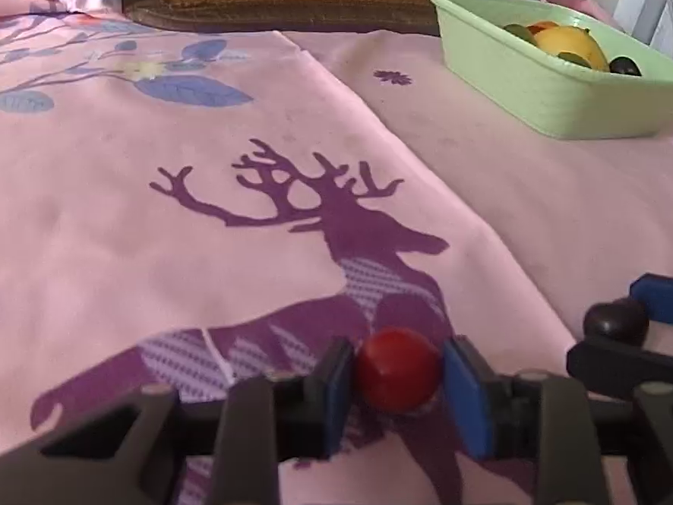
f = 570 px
What's the z-distance of the pink flowered cloth at [42, 209] from the camera? Round it. -> Approximately 19 centimetres.
What's the z-distance of the red cherry tomato at [396, 374] from the camera? Round it. -> Approximately 14 centimetres.
How wide does the red cherry tomato at [396, 374] measure? Round it. -> Approximately 2 centimetres.
